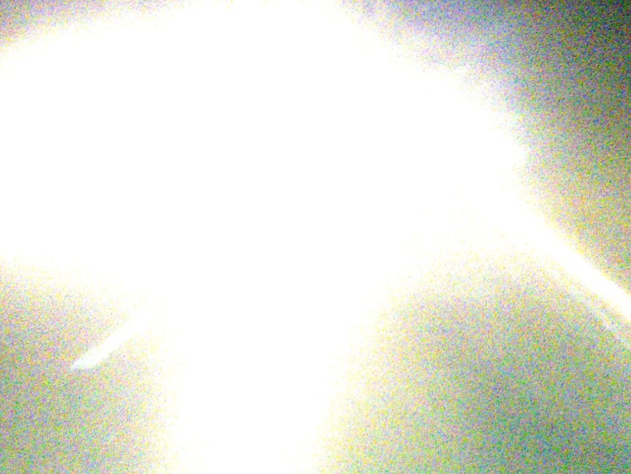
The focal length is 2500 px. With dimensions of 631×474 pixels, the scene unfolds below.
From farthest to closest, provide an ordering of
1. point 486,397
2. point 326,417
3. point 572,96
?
1. point 572,96
2. point 486,397
3. point 326,417

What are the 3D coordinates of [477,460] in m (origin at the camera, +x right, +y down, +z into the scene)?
(0.71, 0.97, 10.96)

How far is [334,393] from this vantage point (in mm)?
13342

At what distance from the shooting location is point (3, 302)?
1942 cm

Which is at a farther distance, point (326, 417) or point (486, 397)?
point (486, 397)

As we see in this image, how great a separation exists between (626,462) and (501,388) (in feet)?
9.53

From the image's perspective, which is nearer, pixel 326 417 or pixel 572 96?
pixel 326 417

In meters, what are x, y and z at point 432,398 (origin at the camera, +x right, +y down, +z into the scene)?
(0.64, 0.87, 13.63)

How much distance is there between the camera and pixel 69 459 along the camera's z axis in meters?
11.0

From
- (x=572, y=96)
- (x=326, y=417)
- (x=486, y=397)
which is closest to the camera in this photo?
(x=326, y=417)

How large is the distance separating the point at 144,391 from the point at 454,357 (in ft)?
9.16

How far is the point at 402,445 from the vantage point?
1133 centimetres

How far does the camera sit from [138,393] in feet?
44.5

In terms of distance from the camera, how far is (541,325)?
1807cm

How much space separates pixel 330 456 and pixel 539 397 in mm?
2818

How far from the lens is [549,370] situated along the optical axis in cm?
1511

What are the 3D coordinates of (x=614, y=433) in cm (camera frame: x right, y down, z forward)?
(144, 94, 1202)

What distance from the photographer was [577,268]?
25.4m

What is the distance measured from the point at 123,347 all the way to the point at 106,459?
510cm

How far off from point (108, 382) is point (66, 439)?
2.28 m

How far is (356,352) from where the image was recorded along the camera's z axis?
16.0 metres

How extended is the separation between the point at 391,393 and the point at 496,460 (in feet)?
9.44
